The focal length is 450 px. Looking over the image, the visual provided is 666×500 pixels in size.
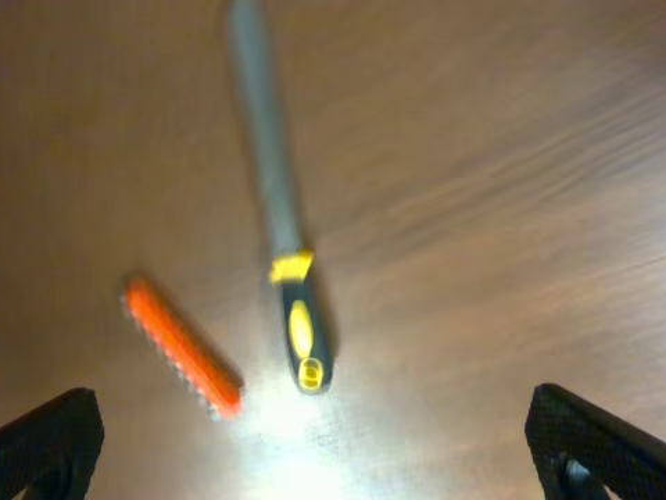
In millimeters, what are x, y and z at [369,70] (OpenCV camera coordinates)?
(20, -99, 248)

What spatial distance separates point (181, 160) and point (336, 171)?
9.9 cm

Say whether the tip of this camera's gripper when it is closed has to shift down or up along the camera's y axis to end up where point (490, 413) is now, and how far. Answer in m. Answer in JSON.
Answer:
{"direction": "down", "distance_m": 0.084}

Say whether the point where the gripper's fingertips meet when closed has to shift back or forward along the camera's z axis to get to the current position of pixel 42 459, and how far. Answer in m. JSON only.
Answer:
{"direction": "back", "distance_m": 0.021}

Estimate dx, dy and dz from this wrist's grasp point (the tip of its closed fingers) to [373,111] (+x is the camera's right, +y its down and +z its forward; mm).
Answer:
(27, -112, 161)

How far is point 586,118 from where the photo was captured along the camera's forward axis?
0.798 ft

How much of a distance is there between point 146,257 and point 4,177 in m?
0.11

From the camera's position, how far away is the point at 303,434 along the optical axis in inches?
14.09

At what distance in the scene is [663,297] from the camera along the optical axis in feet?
0.91

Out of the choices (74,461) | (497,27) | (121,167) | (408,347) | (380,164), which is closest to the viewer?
(74,461)

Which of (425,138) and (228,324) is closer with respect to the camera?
(425,138)

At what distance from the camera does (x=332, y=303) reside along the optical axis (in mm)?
308

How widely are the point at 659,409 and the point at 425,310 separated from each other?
17.3cm

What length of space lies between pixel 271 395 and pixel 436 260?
166 millimetres

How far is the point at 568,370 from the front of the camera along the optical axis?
0.30 m

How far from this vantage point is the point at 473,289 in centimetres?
29.0

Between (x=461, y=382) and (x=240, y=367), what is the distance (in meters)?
0.16

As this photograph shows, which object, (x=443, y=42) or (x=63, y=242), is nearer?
(x=443, y=42)

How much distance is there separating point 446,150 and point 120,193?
21.2 cm

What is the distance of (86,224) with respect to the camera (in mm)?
309

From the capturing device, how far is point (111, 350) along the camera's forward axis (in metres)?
0.35

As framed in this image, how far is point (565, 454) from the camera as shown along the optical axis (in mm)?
84

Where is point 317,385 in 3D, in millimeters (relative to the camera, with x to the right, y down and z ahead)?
(-11, 95, 317)

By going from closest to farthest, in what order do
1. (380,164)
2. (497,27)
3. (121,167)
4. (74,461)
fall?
1. (74,461)
2. (497,27)
3. (380,164)
4. (121,167)

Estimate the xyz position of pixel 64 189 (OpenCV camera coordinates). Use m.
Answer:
(-0.184, -0.041, 0.301)

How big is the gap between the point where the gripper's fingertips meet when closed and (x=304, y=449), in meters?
0.30

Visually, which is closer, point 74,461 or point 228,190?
point 74,461
